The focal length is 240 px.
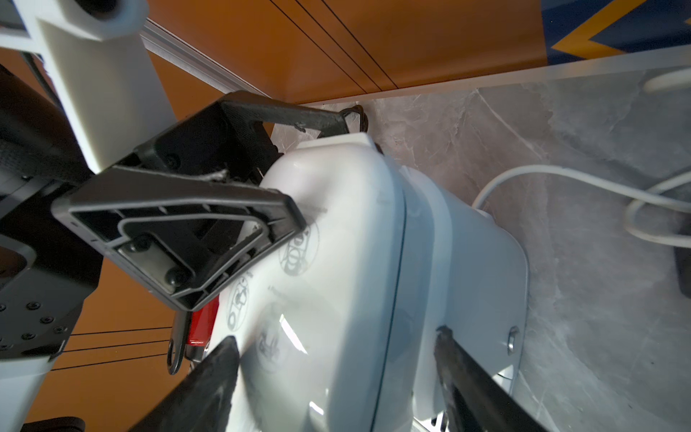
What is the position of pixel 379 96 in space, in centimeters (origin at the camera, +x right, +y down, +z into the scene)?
(7.4, -19.2, 43.5)

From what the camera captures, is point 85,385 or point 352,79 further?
point 85,385

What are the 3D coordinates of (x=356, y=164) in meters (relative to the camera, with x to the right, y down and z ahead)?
(0.007, -0.018, 0.098)

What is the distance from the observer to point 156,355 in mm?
652

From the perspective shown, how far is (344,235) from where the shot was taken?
0.089 metres

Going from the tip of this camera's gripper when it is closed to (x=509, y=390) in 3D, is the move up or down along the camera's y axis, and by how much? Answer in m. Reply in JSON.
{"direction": "down", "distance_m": 0.101}

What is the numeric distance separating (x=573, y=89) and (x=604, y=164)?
7.9 cm

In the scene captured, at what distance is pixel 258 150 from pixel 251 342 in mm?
115

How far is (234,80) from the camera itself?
2.016ft

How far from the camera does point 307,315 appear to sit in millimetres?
87

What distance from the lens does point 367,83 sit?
443 millimetres

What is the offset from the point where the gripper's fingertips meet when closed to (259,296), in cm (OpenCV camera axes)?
(-3.5, -1.6, 0.9)

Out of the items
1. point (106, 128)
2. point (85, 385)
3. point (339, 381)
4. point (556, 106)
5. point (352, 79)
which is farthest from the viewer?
point (85, 385)

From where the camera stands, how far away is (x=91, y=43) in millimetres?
106

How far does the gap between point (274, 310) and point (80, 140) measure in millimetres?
111

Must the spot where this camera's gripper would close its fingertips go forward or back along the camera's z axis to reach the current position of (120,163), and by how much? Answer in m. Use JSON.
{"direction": "forward", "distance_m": 0.022}

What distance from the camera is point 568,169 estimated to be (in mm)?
230

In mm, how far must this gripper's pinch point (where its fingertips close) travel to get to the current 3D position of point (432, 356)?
38

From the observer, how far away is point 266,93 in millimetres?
644

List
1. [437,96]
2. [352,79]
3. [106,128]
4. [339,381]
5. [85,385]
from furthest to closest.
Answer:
[85,385], [352,79], [437,96], [106,128], [339,381]

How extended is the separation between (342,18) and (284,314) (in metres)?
0.355

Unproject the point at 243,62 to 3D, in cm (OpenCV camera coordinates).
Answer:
(-20.5, -30.0, 52.6)

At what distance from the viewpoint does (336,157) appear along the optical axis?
106mm

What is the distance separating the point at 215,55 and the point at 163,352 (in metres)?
0.727

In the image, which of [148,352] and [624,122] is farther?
[148,352]

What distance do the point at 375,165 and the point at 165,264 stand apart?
104mm

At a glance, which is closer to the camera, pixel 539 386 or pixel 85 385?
pixel 539 386
